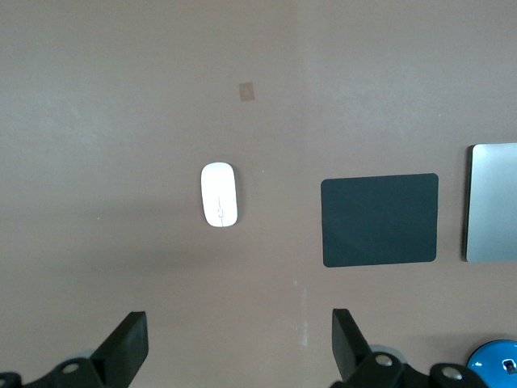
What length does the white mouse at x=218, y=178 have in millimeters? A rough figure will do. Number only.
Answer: 113
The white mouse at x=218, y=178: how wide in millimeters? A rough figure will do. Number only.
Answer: 60
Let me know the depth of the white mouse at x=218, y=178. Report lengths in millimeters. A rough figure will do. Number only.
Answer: 541
